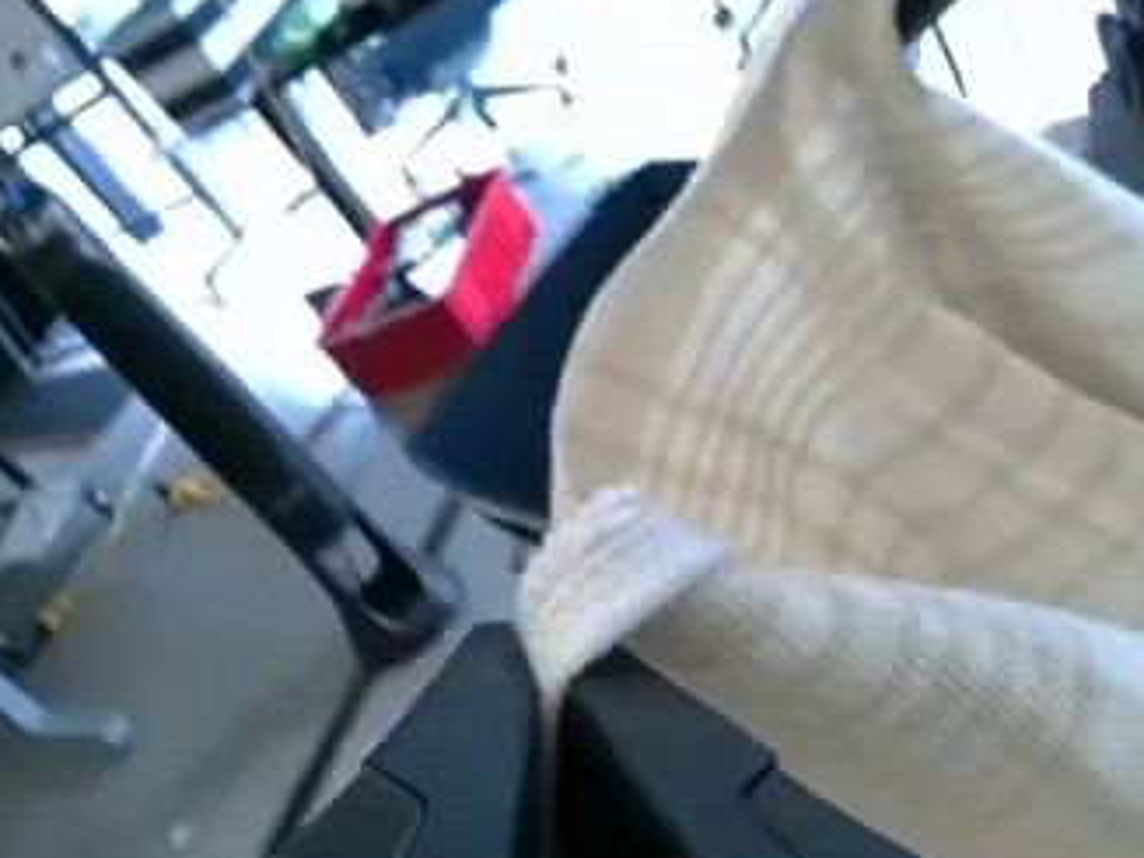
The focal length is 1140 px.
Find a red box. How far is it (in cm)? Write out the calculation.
Location: (404, 351)
Edges: (327, 350), (532, 230)
Apparent size = √((532 − 327)² + (350 − 230)²) = 238 px
Physical size ≈ 68.4 cm
Distance = focal length × physical size ÷ apparent size = 1140 × 68.4 ÷ 238 = 327.6 cm
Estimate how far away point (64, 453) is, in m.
4.16
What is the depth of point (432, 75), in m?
3.64
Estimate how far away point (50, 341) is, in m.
5.09
